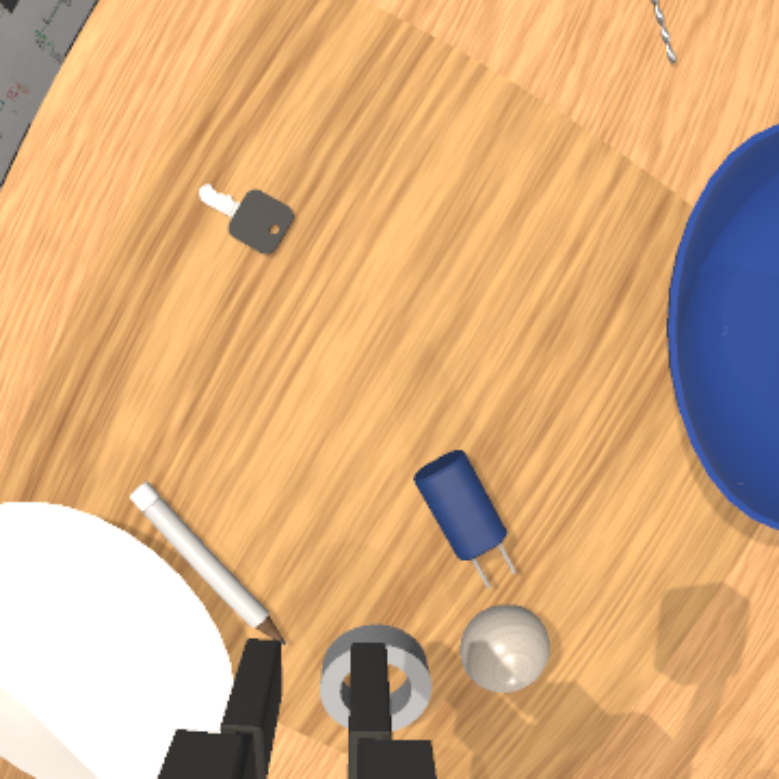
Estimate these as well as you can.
Does the TCP fall short of the pen after 4 cm along its heading?
yes
In the tool frame, what's the up-or-down component of the offset to the key from the tool axis, in centimeters?
12.8 cm up.
In the wrist camera image, does the gripper need to move up or down to point straight at the charger?
Go up.
In the picture from the camera on the wrist, what's the up/down difference between the drill bit and the gripper's direction line, in centimeters?
Moving 22.6 cm up aligns it.
How far does the hand need to go straight ahead to be even with the drill bit, in centimeters?
About 12.4 cm, forward only.
Robot, how far forward along the tool axis is the charger from your fingertips, in centimeters?
That'd be 9.4 cm.
